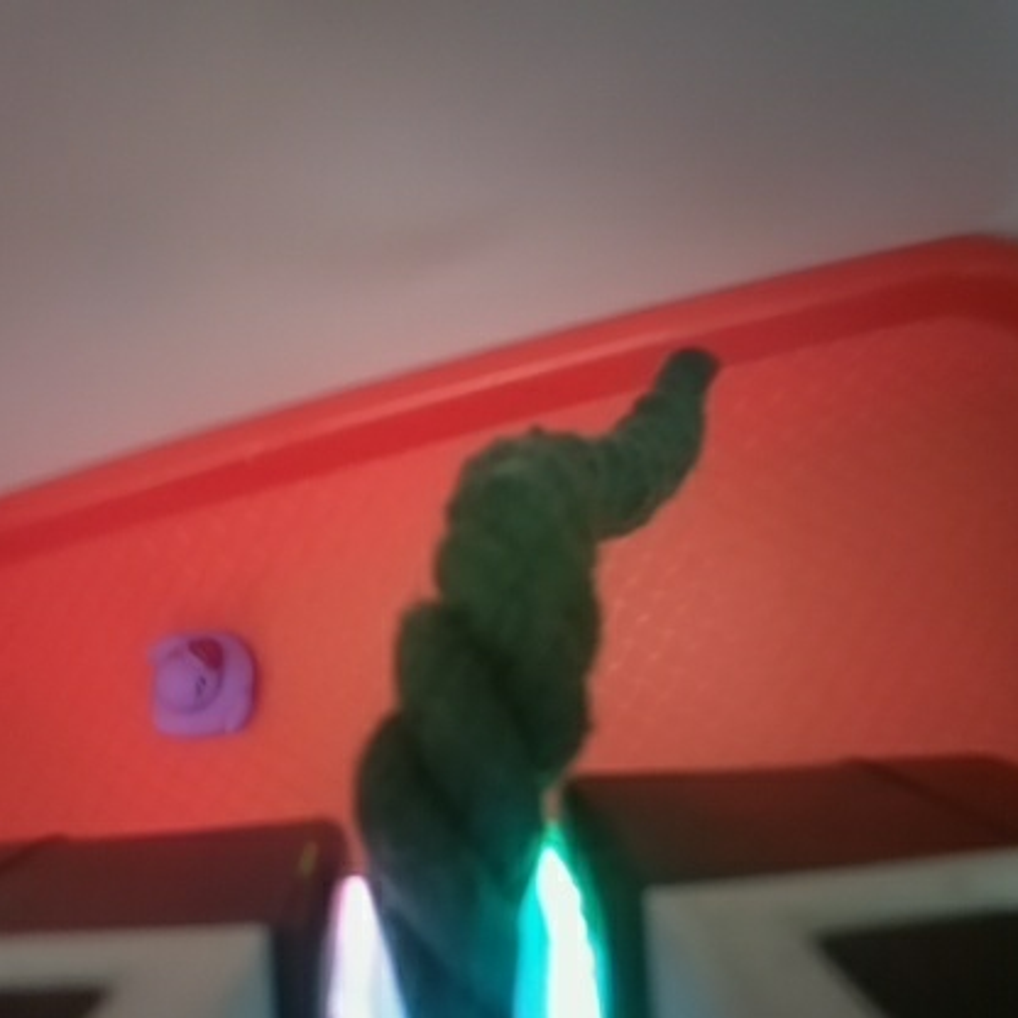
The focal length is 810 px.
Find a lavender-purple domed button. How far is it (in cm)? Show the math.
Location: (201, 671)
Endpoints: (204, 632), (204, 735)
Span in pixels = 735 − 632 = 103 px
Real span ≈ 2.9 cm
Depth = focal length × real span ÷ span in pixels = 810 × 2.9 ÷ 103 = 22.8 cm
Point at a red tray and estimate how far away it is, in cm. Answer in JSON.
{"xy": [926, 549], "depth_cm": 22.2}
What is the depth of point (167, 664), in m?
0.228
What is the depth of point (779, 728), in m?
0.224
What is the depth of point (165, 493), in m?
0.229
